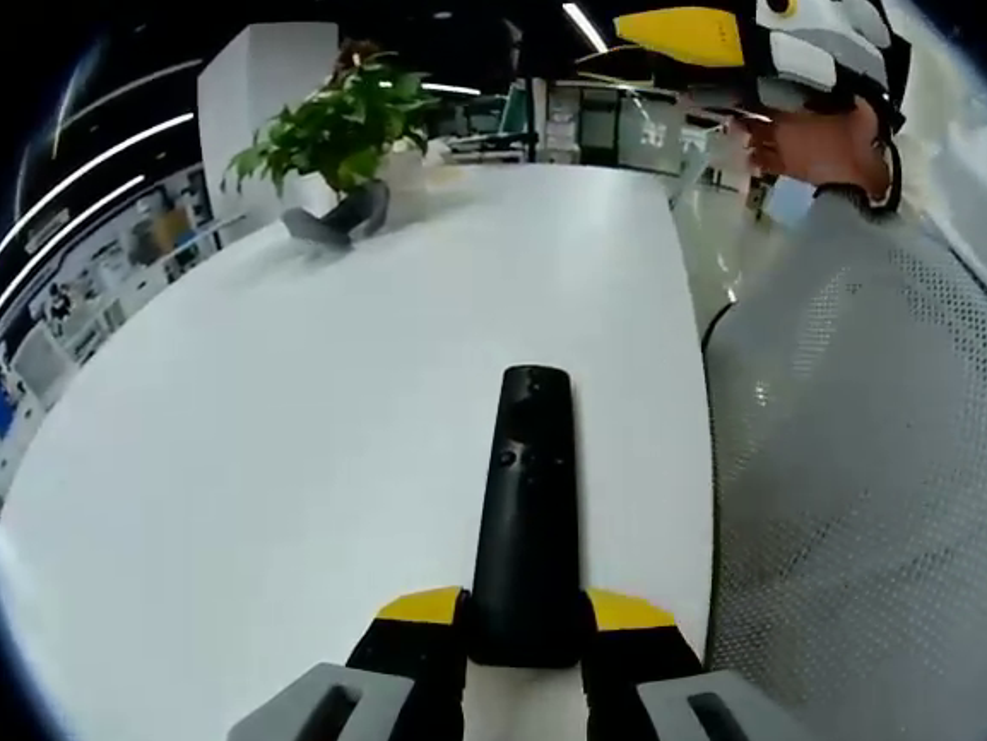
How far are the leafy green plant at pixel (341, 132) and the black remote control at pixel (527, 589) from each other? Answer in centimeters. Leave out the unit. 60.1
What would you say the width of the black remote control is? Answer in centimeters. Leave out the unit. 3.4
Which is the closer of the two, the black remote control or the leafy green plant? black remote control
